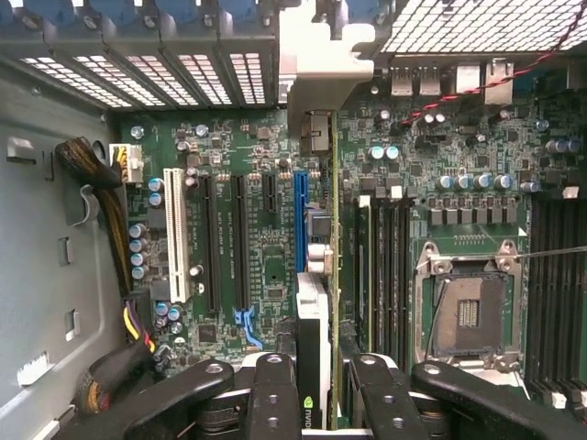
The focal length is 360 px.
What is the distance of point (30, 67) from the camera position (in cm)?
14.7

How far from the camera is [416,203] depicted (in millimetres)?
246

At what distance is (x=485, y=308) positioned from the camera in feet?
0.829

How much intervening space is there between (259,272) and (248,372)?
5.52 inches

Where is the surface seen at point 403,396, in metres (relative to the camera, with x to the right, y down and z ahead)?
(0.026, 0.041, 0.086)

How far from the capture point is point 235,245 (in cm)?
23.9

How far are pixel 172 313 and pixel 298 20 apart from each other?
0.190 meters

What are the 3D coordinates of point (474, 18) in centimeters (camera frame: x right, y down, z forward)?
(8.3, -9.3, 16.2)

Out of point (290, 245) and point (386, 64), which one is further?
point (290, 245)

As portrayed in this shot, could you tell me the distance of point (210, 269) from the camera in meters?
0.241

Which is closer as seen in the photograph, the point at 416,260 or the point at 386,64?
the point at 386,64

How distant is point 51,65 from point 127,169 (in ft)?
0.248

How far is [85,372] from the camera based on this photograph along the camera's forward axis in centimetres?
18.5

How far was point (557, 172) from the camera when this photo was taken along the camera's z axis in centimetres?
24.6

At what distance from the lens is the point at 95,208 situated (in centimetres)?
19.9

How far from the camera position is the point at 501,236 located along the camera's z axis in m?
0.250

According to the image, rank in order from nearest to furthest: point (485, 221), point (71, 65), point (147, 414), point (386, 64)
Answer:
point (147, 414), point (71, 65), point (386, 64), point (485, 221)

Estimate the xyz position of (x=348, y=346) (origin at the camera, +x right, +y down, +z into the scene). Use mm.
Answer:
(20, 43, 128)

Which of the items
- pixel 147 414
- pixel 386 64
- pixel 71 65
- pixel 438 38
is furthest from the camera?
pixel 386 64

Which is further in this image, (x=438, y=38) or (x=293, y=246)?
(x=293, y=246)

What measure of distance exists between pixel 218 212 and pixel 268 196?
37 millimetres

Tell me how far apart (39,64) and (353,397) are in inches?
6.73

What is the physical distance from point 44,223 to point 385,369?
0.162 m
